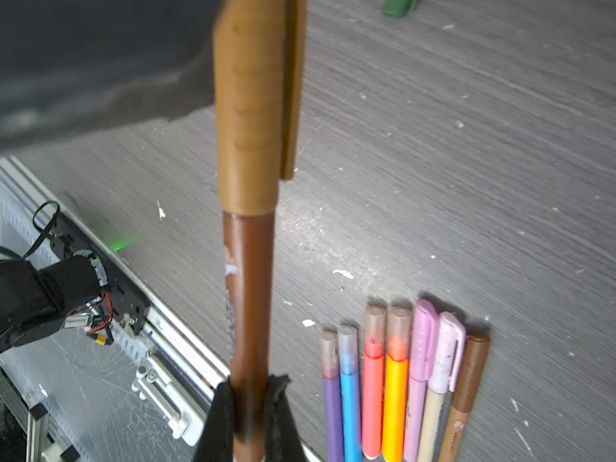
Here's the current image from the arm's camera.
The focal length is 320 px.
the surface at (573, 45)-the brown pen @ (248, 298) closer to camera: brown pen @ (248, 298)
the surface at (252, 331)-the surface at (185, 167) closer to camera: surface at (252, 331)
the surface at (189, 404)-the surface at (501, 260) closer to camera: surface at (501, 260)
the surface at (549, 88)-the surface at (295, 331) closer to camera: surface at (549, 88)
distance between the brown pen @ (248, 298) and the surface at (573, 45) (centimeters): 21.4
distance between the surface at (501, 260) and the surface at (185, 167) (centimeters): 26.5
